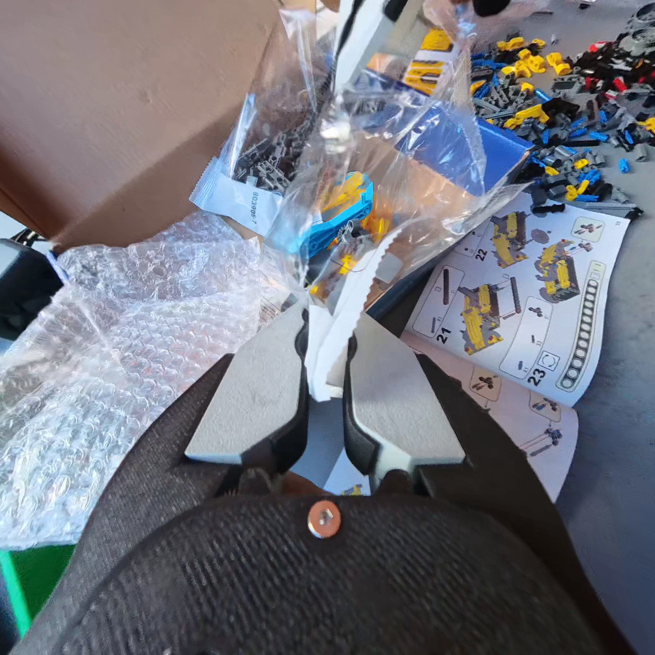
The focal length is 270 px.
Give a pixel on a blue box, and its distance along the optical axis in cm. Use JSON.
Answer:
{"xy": [461, 152], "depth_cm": 17.9}

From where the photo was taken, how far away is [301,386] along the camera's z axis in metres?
0.08

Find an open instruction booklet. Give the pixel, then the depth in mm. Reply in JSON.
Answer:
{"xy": [514, 301], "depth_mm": 219}

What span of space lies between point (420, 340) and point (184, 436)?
18.7 cm

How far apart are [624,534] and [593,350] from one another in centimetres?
11.4

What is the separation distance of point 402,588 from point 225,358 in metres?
0.07

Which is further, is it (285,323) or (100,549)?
(285,323)

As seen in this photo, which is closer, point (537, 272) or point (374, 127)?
point (374, 127)

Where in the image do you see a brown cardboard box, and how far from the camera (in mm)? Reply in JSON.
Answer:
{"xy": [124, 106], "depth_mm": 243}

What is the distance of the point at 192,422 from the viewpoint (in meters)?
0.07

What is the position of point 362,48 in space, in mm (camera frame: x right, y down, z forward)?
(26, -208, 205)

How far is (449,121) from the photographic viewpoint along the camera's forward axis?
0.17m

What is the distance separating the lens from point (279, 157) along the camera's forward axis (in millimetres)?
252

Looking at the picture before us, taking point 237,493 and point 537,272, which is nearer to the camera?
point 237,493

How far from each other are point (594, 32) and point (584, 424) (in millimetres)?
471

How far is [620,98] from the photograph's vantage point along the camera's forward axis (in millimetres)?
294

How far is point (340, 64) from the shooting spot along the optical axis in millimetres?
222

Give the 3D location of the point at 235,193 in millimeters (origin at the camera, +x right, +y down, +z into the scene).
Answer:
(-85, -124, 255)

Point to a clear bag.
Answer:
[347, 219]

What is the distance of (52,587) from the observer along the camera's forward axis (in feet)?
0.36

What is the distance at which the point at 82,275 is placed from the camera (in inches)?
7.80
